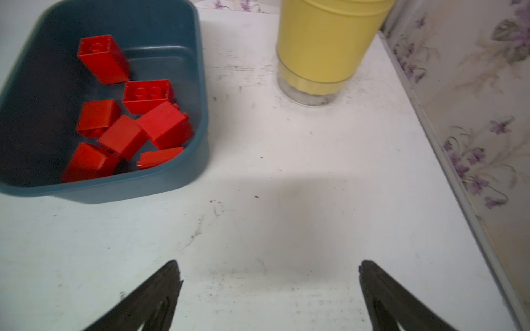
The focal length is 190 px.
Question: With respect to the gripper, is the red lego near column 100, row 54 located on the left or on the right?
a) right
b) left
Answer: b

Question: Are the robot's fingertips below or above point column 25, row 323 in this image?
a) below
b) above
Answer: b

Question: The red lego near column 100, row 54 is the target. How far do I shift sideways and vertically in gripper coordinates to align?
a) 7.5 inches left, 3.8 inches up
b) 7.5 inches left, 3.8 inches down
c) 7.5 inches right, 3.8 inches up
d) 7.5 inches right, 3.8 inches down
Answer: a

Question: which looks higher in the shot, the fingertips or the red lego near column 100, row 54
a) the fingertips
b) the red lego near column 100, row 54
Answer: b

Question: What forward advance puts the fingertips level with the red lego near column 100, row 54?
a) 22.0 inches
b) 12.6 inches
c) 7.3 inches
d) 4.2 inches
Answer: c

